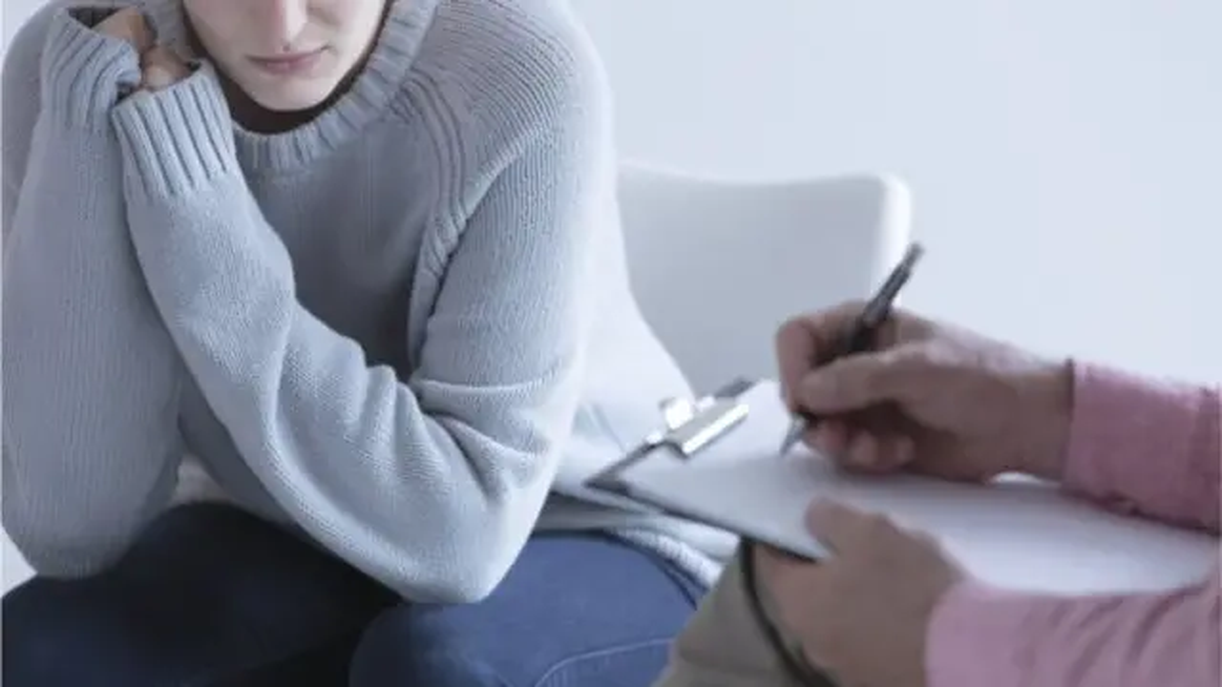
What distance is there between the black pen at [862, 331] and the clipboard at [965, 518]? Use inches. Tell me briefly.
The distance from the black pen at [862, 331] to the clipboard at [965, 518] is 5.9 inches.
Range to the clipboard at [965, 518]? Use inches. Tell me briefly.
Looking through the camera, the clipboard at [965, 518] is about 44.4 inches away.
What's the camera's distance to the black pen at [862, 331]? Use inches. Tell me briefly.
The camera sees the black pen at [862, 331] at a depth of 49.1 inches.
